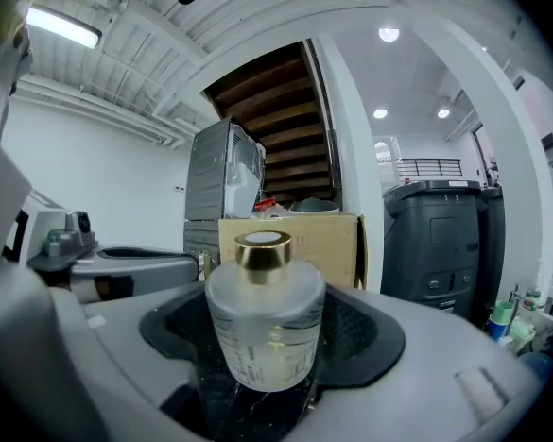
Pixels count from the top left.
Distance to the spot at pixel 390,127 exceeds distance to the bottle seen at 265,321 by how much?
=> Approximately 3.54m
Distance to the spot at pixel 138,209 exceeds distance to the gold cap seen at 263,258 by how much?
=> Approximately 1.62m
Distance to the spot at pixel 311,109 exceeds distance to the spot at pixel 328,220 by how much?
=> Approximately 0.90m
Work out how far the spot at pixel 339,162 is from the camera's viewpoint.
=> Approximately 2.10m
Identify whichever of the spot at pixel 193,168 and the spot at pixel 144,144 lies farther from the camera.
=> The spot at pixel 144,144
Not the pixel distance, the real one: how far is the gold cap seen at 263,258 from the bottle seen at 265,321?
=> Approximately 0.03m
